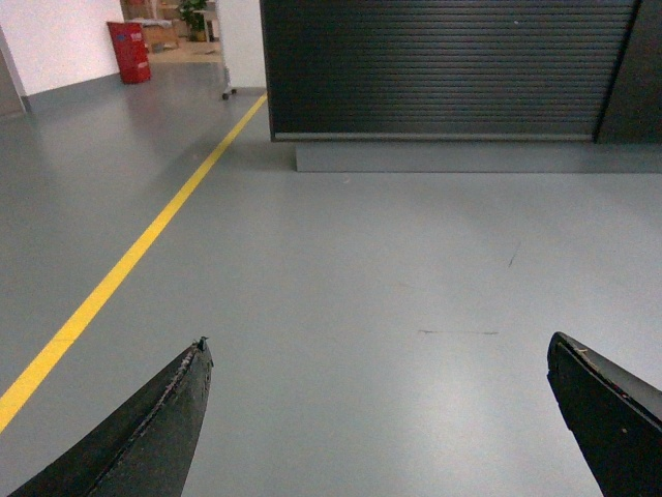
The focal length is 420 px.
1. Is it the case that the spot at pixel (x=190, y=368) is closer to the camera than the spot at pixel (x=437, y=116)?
Yes
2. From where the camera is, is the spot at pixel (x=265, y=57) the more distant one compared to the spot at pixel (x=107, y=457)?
Yes
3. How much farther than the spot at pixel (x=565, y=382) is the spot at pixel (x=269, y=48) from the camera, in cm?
About 147.5 centimeters
